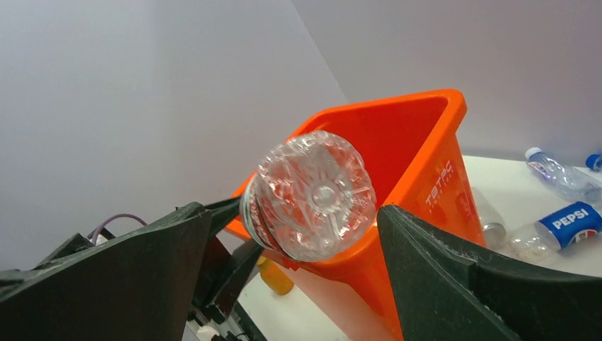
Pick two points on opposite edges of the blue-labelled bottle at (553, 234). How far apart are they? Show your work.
True size ≈ 5.8 cm
Edge pixels: (545, 217), (560, 249)
Apparent size = √((560 − 545)² + (249 − 217)²) = 35 px
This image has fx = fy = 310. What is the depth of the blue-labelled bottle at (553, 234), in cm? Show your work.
Depth = focal length × true size ÷ apparent size = 310 × 5.8 ÷ 35 = 51.4 cm
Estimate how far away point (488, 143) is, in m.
0.780
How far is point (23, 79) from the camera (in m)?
0.626
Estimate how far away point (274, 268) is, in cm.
77.9
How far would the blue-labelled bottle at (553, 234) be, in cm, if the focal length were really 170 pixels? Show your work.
Depth = focal length × true size ÷ apparent size = 170 × 5.8 ÷ 35 = 28.2 cm
